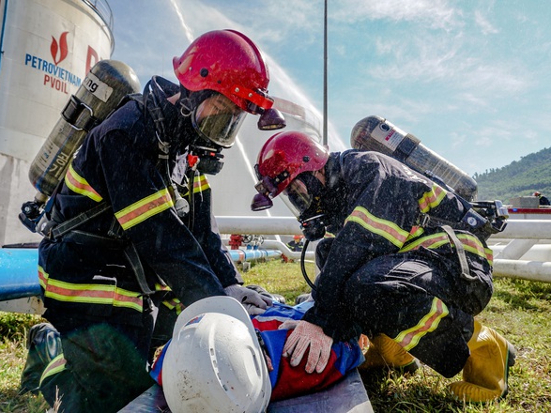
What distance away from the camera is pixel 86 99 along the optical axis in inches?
107

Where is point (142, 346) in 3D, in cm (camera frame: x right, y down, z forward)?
(-68, 72, 193)

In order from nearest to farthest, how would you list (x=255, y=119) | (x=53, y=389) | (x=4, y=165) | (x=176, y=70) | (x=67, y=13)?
(x=53, y=389) < (x=176, y=70) < (x=4, y=165) < (x=67, y=13) < (x=255, y=119)

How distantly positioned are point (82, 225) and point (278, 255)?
1175 centimetres

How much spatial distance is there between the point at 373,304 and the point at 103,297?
4.16 ft

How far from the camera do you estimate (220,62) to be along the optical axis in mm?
1970

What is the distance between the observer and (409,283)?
167 cm

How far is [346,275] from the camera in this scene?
70.2 inches

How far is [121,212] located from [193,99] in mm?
683

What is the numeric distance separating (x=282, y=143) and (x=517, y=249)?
3.71 m

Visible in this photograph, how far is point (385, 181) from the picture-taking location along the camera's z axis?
6.43ft

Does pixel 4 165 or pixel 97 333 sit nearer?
pixel 97 333

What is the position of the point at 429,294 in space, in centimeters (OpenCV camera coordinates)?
(68, 39, 171)

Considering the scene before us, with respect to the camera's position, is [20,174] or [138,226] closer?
[138,226]

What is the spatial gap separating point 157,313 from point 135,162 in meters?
1.07

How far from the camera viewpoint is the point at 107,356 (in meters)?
1.75

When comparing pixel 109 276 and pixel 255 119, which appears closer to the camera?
pixel 109 276

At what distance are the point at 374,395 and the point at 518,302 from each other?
9.59 feet

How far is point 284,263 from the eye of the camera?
10.5m

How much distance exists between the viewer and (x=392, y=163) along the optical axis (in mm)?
2120

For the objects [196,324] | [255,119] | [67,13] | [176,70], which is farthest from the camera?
[255,119]

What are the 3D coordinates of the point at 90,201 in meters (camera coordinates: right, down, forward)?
(-0.93, -0.03, 1.90)

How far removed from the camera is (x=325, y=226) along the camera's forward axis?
2.60 m
